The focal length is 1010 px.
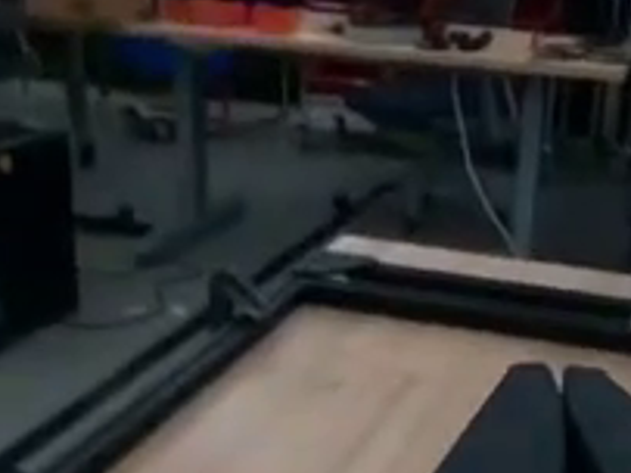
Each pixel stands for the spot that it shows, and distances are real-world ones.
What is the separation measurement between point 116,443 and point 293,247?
303.4 centimetres

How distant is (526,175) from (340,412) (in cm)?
272.5

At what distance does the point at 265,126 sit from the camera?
5.28 meters

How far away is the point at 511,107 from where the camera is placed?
142.42 inches

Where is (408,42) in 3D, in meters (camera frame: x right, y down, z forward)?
(0.292, -0.593, 3.075)

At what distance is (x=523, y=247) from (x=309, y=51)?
38.50 inches

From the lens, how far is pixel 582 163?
13.472 ft

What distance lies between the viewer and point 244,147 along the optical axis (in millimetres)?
5023

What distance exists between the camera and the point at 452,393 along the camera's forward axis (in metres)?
0.74

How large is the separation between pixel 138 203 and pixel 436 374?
3311mm

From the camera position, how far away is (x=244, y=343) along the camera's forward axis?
2.670ft

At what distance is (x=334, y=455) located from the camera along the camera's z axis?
0.66 metres

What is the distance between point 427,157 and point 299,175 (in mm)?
605

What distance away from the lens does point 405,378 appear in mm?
767

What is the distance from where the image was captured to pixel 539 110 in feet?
10.49

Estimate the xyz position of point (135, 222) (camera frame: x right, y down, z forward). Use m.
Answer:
(-0.629, -0.050, 3.797)

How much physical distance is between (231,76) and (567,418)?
5.24 metres

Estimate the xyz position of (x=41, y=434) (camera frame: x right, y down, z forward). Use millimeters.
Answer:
(-622, 461, 2477)
